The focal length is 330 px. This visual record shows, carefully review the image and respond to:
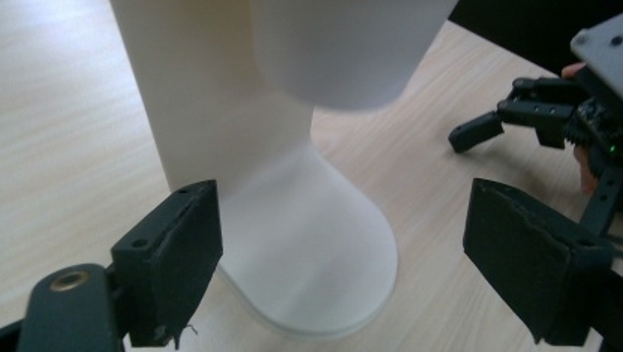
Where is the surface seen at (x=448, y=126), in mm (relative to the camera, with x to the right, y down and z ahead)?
(128, -46, 303)

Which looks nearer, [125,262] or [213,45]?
[125,262]

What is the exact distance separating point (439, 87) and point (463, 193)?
14.3 cm

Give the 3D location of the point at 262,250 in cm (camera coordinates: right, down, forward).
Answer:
(-2.9, 4.5, 19.3)

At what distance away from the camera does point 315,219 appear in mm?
210

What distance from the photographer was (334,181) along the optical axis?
231 millimetres

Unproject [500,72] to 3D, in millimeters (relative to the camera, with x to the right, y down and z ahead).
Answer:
(222, -121, 378)

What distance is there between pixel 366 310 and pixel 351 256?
0.03m

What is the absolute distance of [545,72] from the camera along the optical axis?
15.17 inches

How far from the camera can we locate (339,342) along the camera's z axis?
17.3cm

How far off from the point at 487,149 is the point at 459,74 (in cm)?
12.0

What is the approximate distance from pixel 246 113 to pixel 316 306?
114mm

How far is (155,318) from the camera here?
2.48 inches

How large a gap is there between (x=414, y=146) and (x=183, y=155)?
19.1 cm

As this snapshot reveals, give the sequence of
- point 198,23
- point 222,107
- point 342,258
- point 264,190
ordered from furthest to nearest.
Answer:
point 264,190 > point 342,258 > point 222,107 > point 198,23

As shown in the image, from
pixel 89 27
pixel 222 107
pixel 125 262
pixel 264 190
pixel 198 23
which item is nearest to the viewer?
pixel 125 262

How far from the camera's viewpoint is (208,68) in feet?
0.49

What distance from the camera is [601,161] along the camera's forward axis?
195 millimetres

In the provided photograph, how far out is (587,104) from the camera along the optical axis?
0.686 ft

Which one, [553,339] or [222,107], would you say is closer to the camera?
[553,339]

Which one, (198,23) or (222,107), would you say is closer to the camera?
(198,23)

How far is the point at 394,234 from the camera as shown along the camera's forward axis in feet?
0.72

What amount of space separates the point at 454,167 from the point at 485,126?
0.04 m
